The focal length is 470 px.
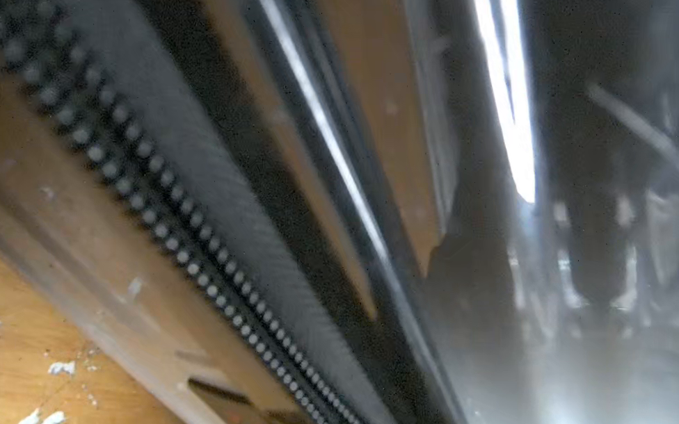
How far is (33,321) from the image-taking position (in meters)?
0.14

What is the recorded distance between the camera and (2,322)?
138 mm

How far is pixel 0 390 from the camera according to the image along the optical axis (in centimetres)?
13.8

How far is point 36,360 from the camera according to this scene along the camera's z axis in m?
0.15

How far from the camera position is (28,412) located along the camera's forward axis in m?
0.14
